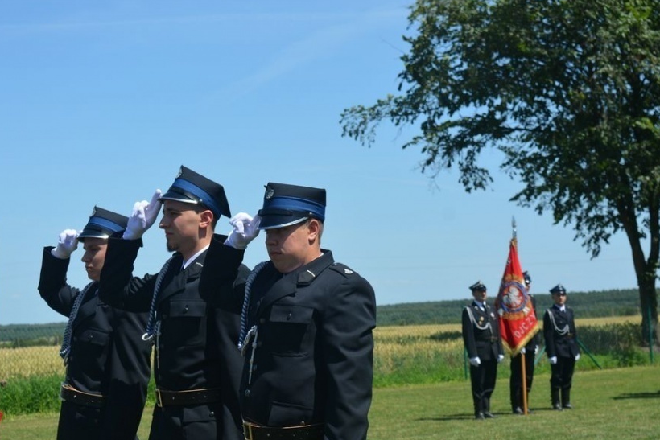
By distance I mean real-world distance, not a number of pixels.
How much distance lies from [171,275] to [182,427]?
0.82 meters

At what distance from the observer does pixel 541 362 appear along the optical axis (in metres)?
33.2

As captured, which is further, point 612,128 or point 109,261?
point 612,128

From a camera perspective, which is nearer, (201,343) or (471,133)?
(201,343)

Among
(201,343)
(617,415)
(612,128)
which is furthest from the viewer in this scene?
(612,128)

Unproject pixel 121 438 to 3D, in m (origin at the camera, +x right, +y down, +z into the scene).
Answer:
(-1.17, 1.22, 6.52)

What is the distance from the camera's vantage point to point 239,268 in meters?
6.02

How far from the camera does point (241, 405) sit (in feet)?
17.4

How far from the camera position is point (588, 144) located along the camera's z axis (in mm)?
36235

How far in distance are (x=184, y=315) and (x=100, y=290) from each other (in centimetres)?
68

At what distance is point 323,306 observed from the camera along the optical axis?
510cm

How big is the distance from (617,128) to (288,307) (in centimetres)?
3234

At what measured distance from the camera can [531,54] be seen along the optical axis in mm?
36927

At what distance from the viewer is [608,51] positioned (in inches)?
1405

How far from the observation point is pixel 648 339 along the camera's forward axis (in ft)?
113

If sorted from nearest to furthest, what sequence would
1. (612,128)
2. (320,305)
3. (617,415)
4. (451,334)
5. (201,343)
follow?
(320,305), (201,343), (617,415), (612,128), (451,334)

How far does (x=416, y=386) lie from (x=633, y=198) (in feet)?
40.9

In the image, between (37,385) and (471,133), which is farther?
(471,133)

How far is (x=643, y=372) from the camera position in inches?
1146

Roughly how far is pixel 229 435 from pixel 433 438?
9.25m

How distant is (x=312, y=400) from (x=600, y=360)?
2965cm

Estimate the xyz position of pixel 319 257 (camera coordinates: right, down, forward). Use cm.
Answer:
(-5, 17, 538)

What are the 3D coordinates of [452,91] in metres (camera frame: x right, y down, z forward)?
(4.00, -4.20, 38.27)
